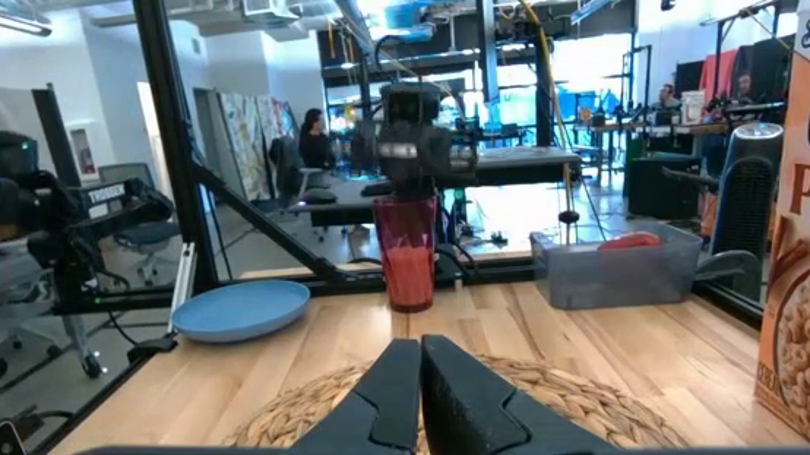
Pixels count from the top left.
The gap between the jaw tips and the box @ (801, 386) is about 0.379 metres.
